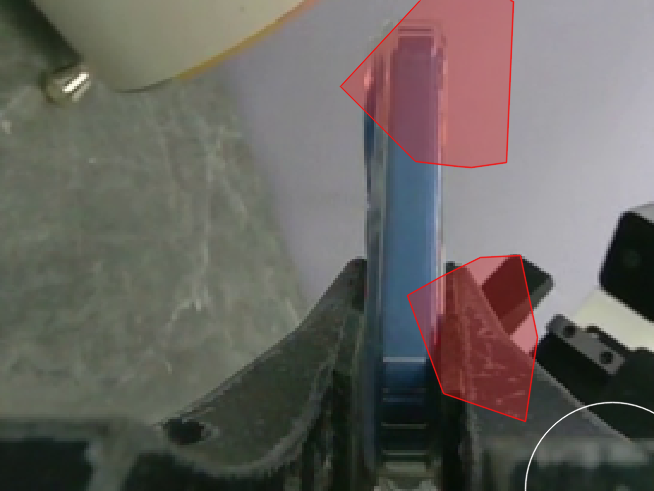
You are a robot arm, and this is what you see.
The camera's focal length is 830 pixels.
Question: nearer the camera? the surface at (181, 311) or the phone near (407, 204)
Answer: the phone near (407, 204)

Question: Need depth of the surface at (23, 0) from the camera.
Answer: 609 mm

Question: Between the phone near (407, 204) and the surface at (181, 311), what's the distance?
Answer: 525 mm

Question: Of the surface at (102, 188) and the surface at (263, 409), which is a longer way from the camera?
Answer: the surface at (102, 188)

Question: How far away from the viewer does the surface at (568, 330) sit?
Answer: 345 mm

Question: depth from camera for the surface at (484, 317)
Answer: 113 mm

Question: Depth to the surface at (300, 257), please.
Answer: 898 mm

